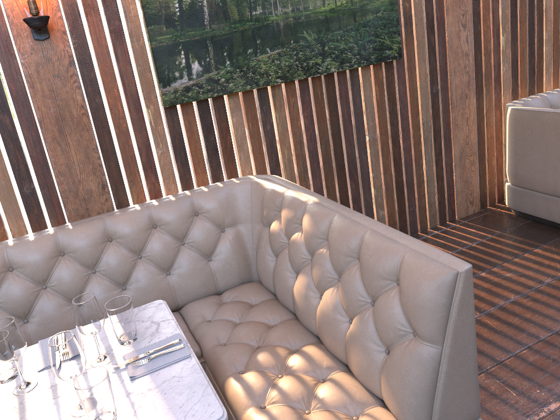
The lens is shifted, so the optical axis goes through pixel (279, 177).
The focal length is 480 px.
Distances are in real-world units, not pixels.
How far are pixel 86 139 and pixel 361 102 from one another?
5.80 ft

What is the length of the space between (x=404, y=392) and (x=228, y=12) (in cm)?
211

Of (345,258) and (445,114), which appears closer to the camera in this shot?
(345,258)

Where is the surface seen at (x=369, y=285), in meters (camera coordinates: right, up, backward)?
(0.34, -0.40, -1.80)

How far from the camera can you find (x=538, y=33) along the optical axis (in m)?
3.88

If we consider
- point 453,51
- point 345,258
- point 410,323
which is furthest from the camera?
point 453,51

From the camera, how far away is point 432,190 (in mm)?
3729

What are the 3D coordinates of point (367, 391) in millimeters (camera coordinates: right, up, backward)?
(335, -821, -1856)

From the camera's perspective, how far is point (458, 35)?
3.53 meters

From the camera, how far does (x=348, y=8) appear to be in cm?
304

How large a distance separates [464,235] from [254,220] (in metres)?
1.74

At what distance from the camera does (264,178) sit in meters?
2.82

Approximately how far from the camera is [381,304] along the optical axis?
173 centimetres

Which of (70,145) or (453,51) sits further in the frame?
(453,51)

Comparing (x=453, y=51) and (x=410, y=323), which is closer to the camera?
(x=410, y=323)

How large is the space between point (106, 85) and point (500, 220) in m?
3.01

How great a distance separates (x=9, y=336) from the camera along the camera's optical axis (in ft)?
4.90

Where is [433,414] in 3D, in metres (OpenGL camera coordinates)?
(0.50, -0.78, -1.58)

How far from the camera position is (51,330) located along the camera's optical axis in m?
2.39

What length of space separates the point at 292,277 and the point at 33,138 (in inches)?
59.4

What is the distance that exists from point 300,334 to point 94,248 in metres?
1.14

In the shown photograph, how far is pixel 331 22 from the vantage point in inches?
118

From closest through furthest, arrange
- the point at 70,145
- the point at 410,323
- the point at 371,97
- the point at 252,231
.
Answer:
the point at 410,323 → the point at 70,145 → the point at 252,231 → the point at 371,97
